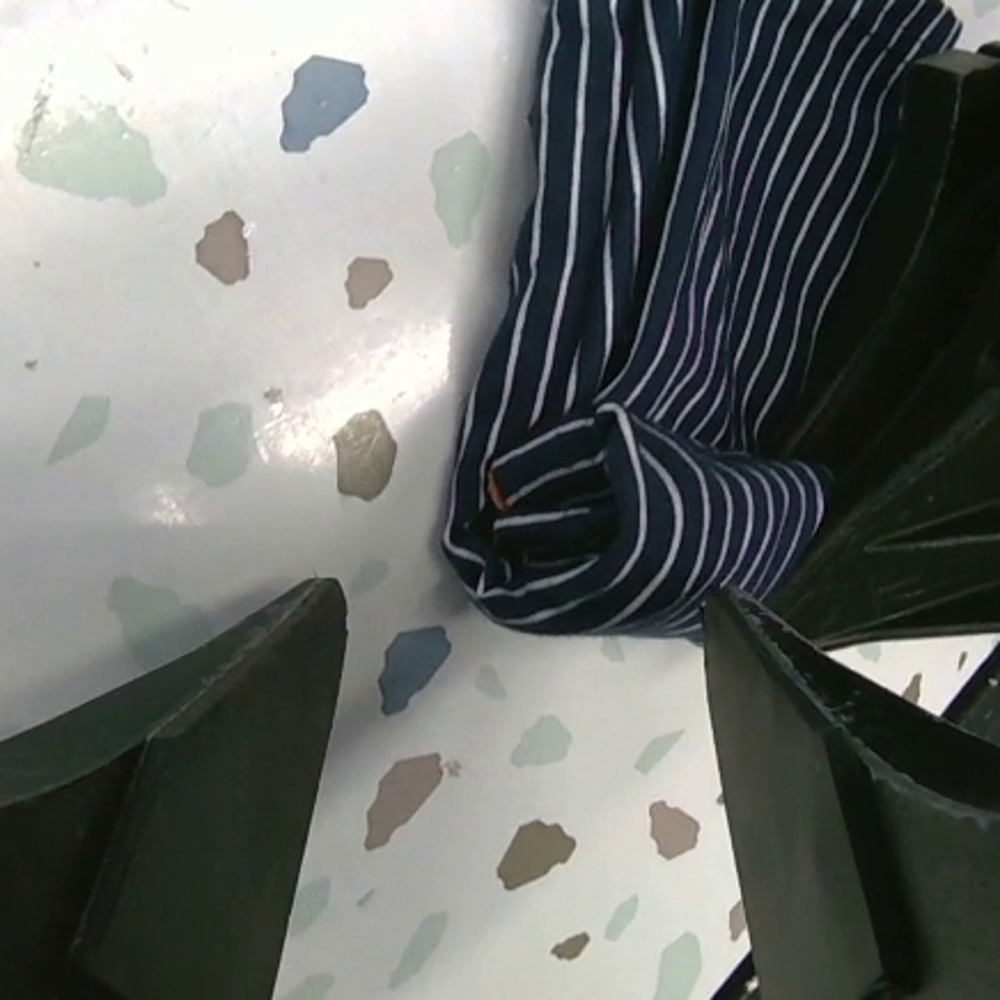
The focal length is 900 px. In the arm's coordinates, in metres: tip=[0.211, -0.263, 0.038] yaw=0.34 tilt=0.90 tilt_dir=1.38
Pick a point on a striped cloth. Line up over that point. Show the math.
Striped cloth: pixel (728, 47)
Spot straight below the gripper: (467, 580)
Error right in the image ≈ 0.056 m
Error up in the image ≈ 0.103 m
Image right, in the arm's axes = (cos(yaw), sin(yaw)) = (cos(0.34), sin(0.34)) = (0.943, 0.333)
Image up, in the arm's axes = (-sin(yaw), cos(yaw)) = (-0.333, 0.943)
Move = error right · image right + error up · image up = 0.056 · (0.943, 0.333) + 0.103 · (-0.333, 0.943) = (0.019, 0.116) m
Goal = tip + move = (0.211, -0.263) + (0.019, 0.116) = (0.230, -0.147) m
Length of the move = √(0.019² + 0.116²) = 0.118 m
Lined up already (within 0.02 m)? 0.118 ≥ 0.02, so no
